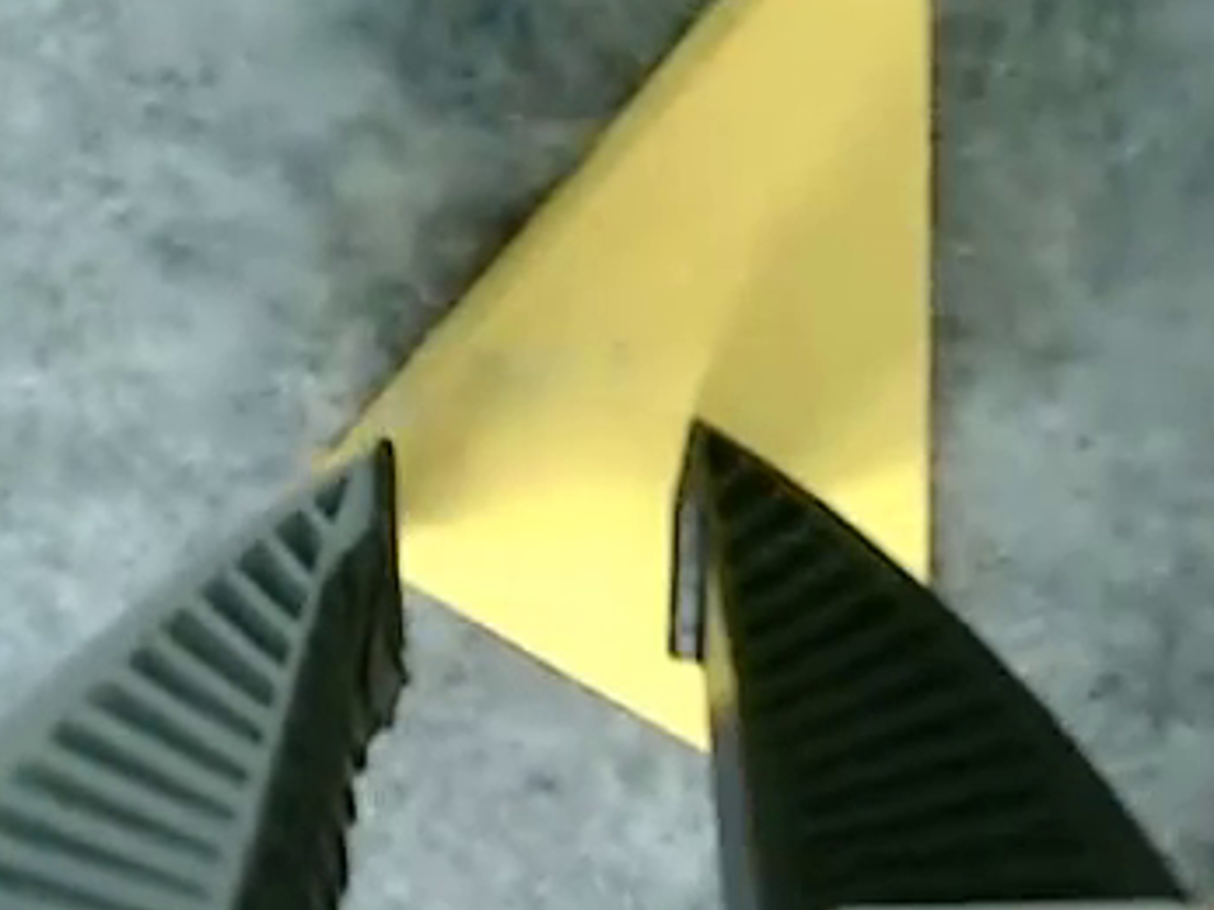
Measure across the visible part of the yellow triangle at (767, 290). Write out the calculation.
Actual size ~ 3.9 cm
Opposite edges: (595, 143), (928, 427)
Size in pixels = sqrt((928 - 595)**2 + (427 - 143)**2) = 438 px
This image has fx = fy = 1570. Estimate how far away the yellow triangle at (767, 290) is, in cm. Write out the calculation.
Depth = focal length * actual size / size in pixels = 1570 * 3.9 / 438 = 14.0 cm
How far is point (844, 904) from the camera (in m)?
0.081
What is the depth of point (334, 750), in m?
0.104
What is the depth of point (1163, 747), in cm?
16.1
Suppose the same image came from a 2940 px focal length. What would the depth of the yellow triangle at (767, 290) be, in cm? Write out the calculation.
Depth = focal length * actual size / size in pixels = 2940 * 3.9 / 438 = 26.2 cm
